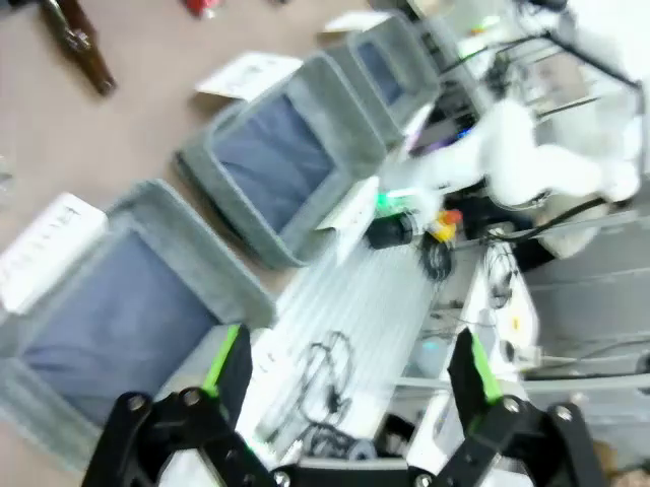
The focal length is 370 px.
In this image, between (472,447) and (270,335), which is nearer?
(472,447)

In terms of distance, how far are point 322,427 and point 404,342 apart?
1.049 ft

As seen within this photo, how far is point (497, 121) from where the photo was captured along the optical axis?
26.94 inches

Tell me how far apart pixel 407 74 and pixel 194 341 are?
65.7cm

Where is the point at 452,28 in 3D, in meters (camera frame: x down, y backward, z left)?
(-0.993, -1.284, -0.510)

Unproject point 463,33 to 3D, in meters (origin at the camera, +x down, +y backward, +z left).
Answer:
(-1.028, -1.356, -0.590)

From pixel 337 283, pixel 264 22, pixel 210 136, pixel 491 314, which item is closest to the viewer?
pixel 210 136

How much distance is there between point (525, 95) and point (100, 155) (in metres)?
2.02

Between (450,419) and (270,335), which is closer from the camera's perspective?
(270,335)

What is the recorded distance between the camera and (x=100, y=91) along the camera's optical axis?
13.65 inches

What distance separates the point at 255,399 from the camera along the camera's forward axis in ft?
1.27

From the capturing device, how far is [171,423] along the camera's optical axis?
8.8 centimetres

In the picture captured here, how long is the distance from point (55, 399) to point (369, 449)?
61.2cm

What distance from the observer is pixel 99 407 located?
329 millimetres

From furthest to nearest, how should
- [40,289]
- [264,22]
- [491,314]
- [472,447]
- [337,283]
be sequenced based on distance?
[491,314] → [337,283] → [264,22] → [40,289] → [472,447]

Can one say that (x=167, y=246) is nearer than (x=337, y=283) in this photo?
Yes

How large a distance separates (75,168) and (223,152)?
19.0 centimetres

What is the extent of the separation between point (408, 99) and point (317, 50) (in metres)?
0.23

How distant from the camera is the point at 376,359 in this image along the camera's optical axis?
0.80 metres

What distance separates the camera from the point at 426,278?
975 millimetres

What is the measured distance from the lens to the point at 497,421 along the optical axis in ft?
0.29

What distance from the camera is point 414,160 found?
834 millimetres

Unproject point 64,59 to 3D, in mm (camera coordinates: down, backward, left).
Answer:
(-248, -311, 326)
